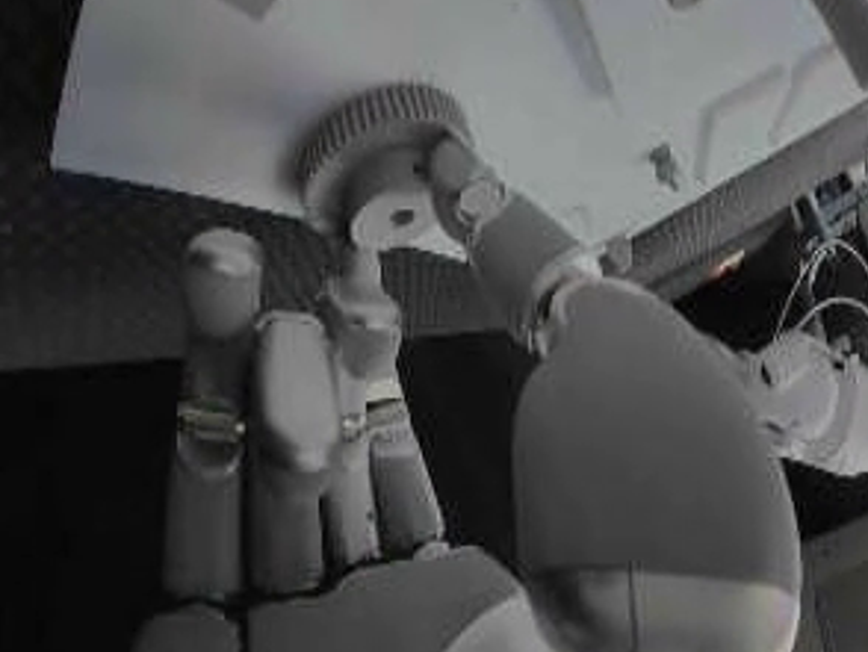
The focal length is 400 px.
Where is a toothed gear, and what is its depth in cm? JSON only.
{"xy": [394, 116], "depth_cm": 9.9}
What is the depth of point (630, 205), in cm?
26.7
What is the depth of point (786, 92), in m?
0.161
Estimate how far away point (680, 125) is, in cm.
18.1
